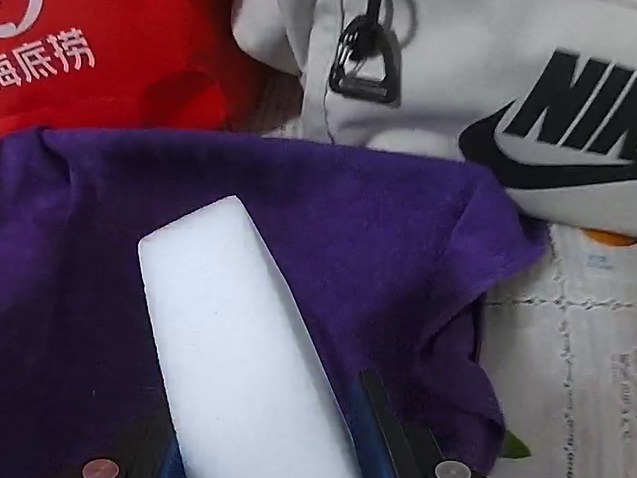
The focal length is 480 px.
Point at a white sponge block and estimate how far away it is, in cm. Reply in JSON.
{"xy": [265, 441], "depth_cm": 9.1}
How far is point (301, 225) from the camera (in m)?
0.240
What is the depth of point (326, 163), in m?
0.230
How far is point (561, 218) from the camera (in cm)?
20.4
